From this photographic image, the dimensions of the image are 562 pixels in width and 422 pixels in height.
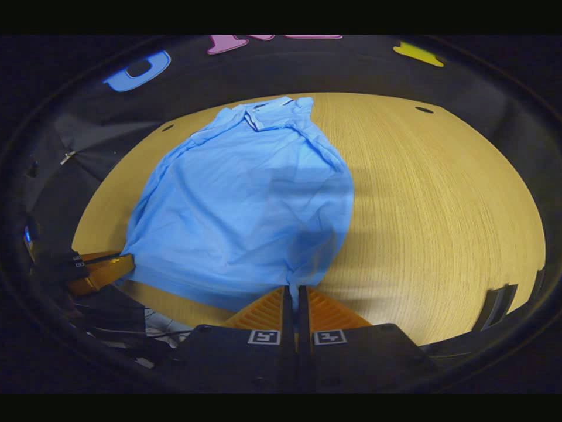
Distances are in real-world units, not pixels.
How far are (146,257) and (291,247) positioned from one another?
0.221 metres

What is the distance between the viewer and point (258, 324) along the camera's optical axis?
79mm

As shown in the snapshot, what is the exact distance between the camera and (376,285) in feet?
0.459

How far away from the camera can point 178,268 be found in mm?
181

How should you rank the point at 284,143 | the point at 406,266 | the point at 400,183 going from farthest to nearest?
the point at 284,143, the point at 400,183, the point at 406,266

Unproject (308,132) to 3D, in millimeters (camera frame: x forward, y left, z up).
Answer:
(288, -46, 162)

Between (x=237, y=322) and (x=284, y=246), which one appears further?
(x=284, y=246)

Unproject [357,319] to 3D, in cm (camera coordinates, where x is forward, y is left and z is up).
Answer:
(7.8, -4.5, -7.2)

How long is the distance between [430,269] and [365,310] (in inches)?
3.64

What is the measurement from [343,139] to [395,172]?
110 millimetres

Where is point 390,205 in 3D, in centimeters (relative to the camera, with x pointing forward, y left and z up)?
(18.3, -13.0, 1.0)

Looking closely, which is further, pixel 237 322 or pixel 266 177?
pixel 266 177

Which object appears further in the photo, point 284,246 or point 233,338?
point 284,246

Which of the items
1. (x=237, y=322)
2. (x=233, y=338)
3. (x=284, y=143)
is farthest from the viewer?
(x=284, y=143)

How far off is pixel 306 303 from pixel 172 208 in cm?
24.6

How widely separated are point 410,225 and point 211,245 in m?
0.235

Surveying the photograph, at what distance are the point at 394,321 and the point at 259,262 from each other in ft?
0.532

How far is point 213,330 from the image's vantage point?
0.208ft

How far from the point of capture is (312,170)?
236 millimetres

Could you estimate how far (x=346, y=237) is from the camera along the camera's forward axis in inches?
6.93

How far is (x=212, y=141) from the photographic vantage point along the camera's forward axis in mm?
334

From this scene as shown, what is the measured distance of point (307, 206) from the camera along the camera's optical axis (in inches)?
8.02

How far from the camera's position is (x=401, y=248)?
6.01 inches
